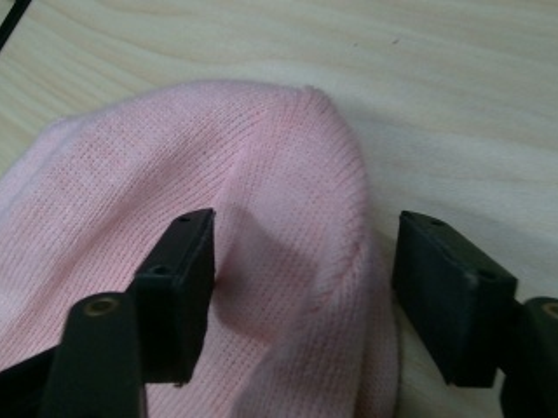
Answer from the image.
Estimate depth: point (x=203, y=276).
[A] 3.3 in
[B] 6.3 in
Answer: A
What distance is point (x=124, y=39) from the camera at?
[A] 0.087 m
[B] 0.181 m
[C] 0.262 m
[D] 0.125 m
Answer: B
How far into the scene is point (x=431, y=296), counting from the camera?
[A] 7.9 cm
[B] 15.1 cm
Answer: A
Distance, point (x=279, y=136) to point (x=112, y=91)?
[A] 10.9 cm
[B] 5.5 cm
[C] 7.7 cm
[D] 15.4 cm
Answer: A
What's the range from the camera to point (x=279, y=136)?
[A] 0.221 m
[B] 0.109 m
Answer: B
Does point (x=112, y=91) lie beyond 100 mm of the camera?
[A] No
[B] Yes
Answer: B
